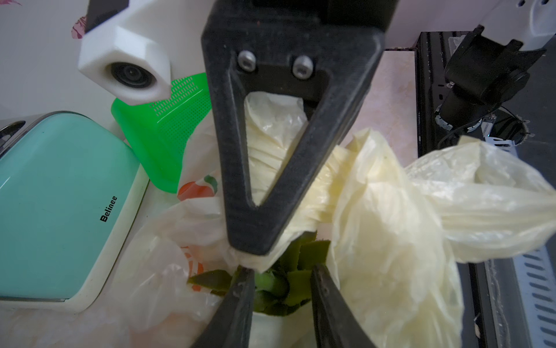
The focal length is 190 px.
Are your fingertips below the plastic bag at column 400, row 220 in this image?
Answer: yes
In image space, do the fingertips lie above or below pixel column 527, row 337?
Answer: above
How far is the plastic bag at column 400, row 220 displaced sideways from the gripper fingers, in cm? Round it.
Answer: 5 to the right
